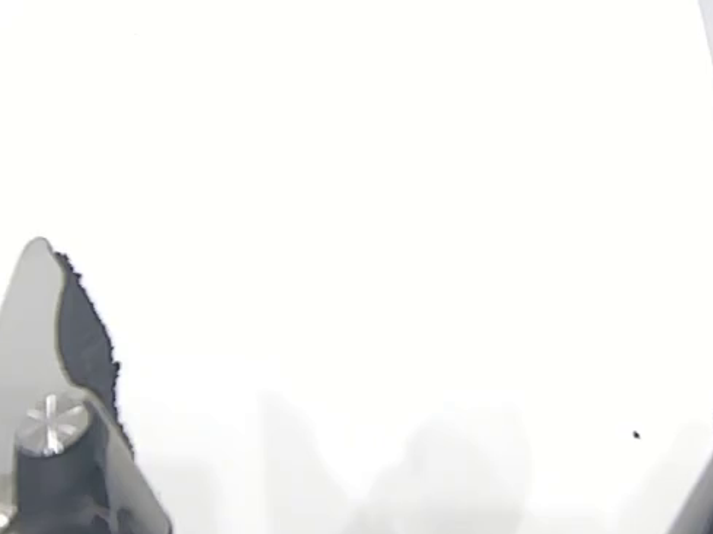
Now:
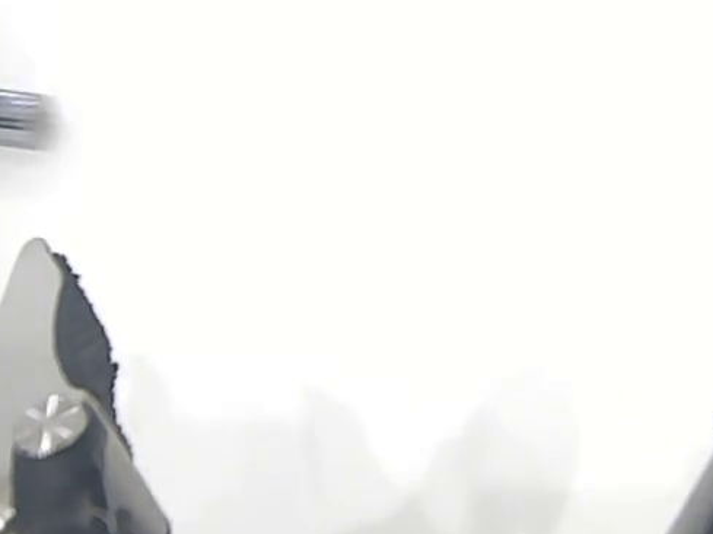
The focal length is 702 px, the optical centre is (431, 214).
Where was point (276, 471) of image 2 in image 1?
hidden
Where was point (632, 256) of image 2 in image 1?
[458, 271]
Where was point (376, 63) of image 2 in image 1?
[206, 77]
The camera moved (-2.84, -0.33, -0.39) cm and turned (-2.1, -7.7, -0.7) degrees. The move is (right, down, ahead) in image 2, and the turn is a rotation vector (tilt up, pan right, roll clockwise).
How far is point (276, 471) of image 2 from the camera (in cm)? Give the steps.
Match in image 1: hidden, so can't triangulate
Depth ≈ 20.2 cm
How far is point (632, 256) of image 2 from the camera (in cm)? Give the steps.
Match in image 1: (458, 271)
Lens distortion: small
With the camera's turn undone = (458, 271) rotated by (2.1, 7.7, 0.7) degrees = (553, 247)
Parallax in x = 553 - 632 = -79 px
Pixels from centre = 553 - 431 = 122 px
Depth = (focal length * move right - pixels from centre * move ahead) / parallax = (702 * (-2.84) - 122 * (-0.39)) / (-79) = (-1993.68 - (-47.58)) / (-79) = -1946.1 / (-79) = 24.6 cm
